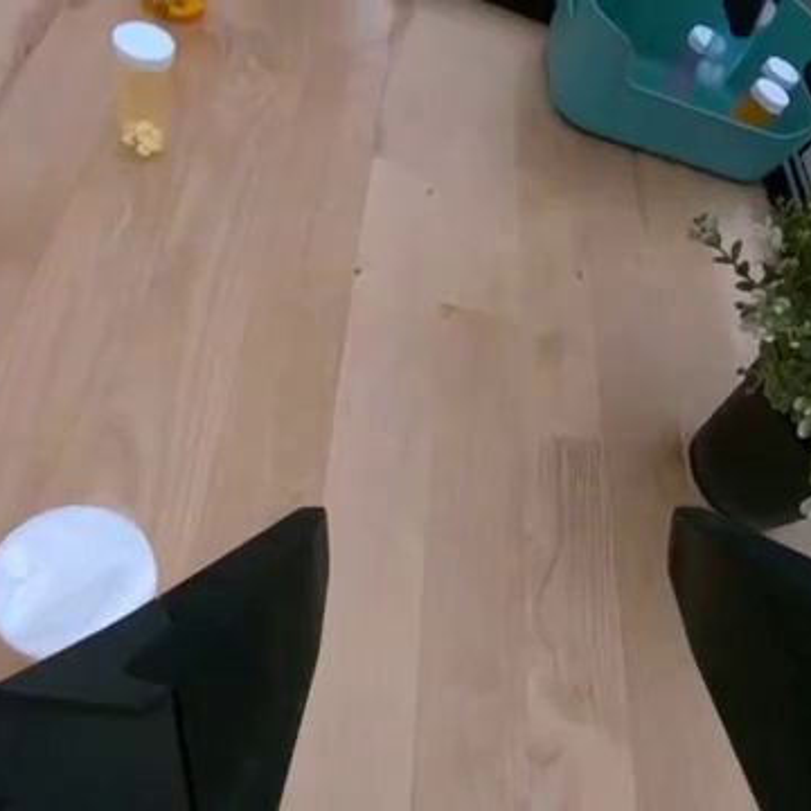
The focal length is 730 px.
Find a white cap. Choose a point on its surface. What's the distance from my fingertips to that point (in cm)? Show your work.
Where the fingertips would meet: at (497, 534), depth ≈ 10.9 cm
White cap: at (145, 46), depth ≈ 32.7 cm
Ahead = object depth - fingertip depth = 32.7 - 10.9 = 21.8 cm
Right of the fingertips ≈ -13.7 cm
Down from the fingertips ≈ -18.3 cm
Distance = √(ahead² + right² + down²) = √(21.8² + (-13.7)² + (-18.3)²) = 31.6 cm
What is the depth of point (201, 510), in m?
0.291
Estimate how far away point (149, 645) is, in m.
0.065
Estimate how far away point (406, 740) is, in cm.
27.3
